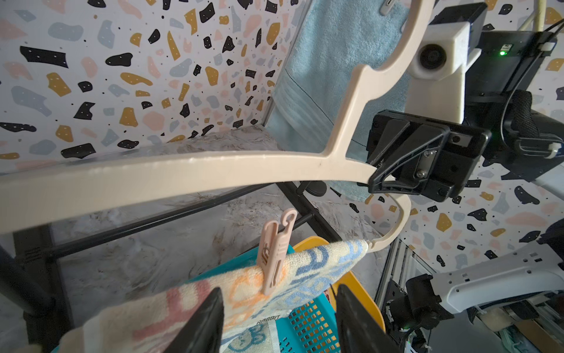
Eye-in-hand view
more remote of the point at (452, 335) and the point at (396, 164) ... point at (452, 335)
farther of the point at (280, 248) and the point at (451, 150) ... point at (451, 150)
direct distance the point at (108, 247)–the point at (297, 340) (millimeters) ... 404
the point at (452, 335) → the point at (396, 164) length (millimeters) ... 709
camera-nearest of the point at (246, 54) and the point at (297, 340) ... point at (297, 340)
